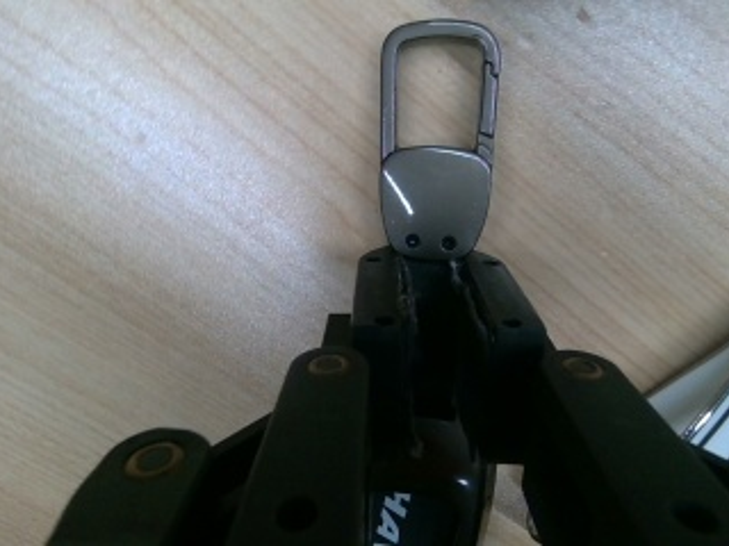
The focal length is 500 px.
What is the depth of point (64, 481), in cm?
12.3
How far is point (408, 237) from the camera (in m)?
0.08
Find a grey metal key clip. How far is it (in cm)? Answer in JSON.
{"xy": [436, 176], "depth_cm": 7.8}
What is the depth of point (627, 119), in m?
0.10
